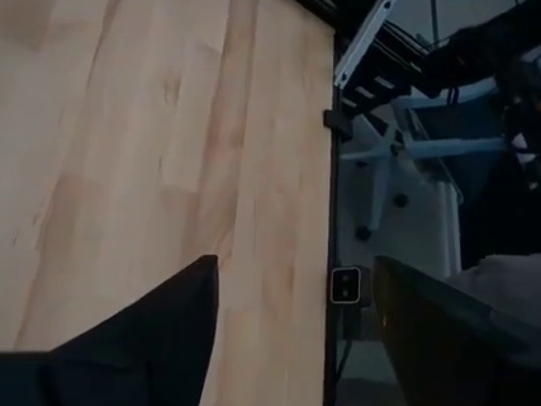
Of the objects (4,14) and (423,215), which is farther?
(423,215)

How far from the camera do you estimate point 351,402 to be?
50.4cm

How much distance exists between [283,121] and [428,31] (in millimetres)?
3060

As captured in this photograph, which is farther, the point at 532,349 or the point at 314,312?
the point at 314,312

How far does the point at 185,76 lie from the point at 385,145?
1.664 metres

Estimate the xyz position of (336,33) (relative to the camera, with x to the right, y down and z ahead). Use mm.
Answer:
(109, -281, 684)

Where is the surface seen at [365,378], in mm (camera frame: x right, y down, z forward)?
(119, 220, 512)

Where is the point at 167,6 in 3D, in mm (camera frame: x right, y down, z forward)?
(-120, -228, 477)

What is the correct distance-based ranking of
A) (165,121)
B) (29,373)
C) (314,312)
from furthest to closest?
(314,312)
(165,121)
(29,373)

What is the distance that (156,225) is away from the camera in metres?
0.405

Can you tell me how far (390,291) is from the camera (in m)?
0.096

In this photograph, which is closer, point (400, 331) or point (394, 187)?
point (400, 331)

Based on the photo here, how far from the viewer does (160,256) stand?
1.314ft

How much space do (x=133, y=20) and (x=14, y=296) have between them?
304 millimetres

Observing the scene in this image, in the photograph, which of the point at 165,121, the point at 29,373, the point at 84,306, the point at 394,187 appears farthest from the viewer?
the point at 394,187

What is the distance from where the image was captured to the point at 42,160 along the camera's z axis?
1.157 ft

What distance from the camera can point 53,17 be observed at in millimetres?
389

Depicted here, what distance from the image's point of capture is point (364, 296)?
0.492 m

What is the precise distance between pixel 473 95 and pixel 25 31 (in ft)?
4.492

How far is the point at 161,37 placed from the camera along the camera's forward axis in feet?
1.513

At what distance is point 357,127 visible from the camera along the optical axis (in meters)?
2.007

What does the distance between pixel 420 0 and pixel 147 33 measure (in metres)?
3.272

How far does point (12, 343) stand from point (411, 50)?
0.788 metres
